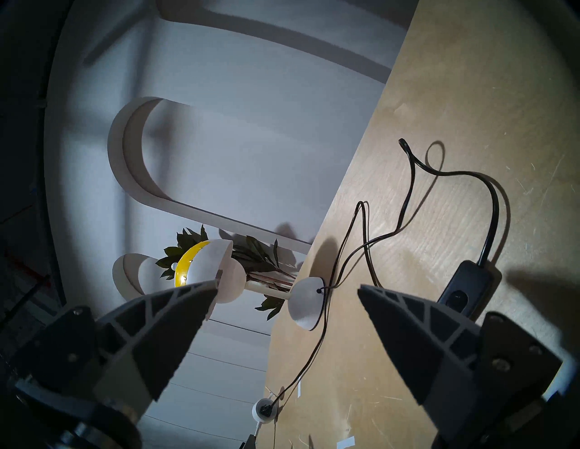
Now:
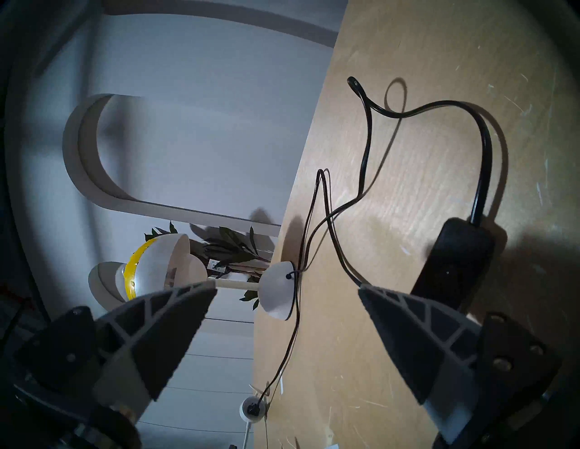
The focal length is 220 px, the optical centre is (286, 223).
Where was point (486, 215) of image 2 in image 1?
[490, 260]
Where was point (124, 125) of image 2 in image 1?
[171, 129]
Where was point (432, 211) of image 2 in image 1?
[453, 252]
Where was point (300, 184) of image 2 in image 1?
[337, 209]
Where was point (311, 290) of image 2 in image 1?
[341, 305]
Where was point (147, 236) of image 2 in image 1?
[179, 235]
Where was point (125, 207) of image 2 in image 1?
[161, 205]
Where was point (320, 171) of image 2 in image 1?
[360, 203]
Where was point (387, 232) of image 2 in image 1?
[417, 264]
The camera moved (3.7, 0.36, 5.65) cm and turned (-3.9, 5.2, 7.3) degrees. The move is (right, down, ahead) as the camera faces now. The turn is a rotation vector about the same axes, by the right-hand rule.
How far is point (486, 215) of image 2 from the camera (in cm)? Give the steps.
In image 1: (490, 260)
Lens distortion: too large to triangulate
Depth: about 10.0 cm
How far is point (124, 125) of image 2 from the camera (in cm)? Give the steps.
In image 1: (171, 129)
Lens distortion: too large to triangulate
Depth: about 139.4 cm
